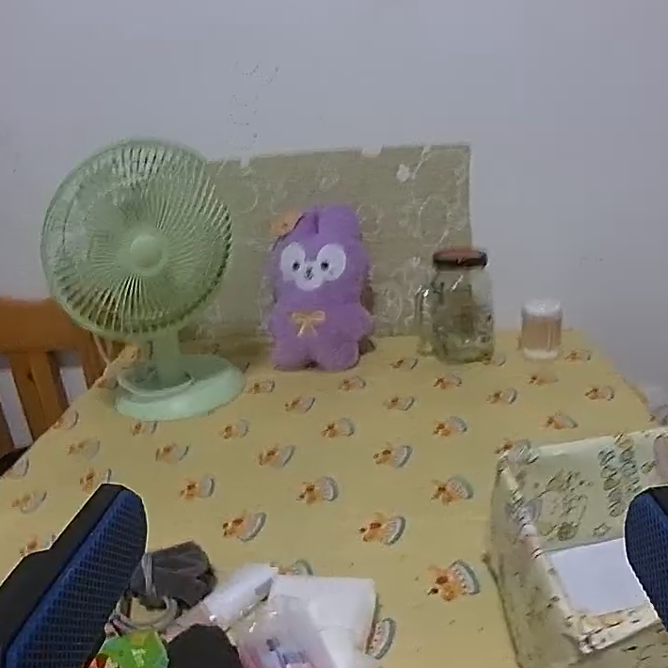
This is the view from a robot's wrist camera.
<question>Held up as a printed transparency and seen from its printed side, which side of the green desk fan would the plush be on, right or left?</question>
<answer>right</answer>
<question>Which way, rightward or leftward in the camera's view, must the green desk fan be slid to knock into the plush?</question>
<answer>rightward</answer>
<question>Gust hitting the box @ (558, 495) on its outward-facing side: would it move right or left in the photo?</question>
<answer>left</answer>
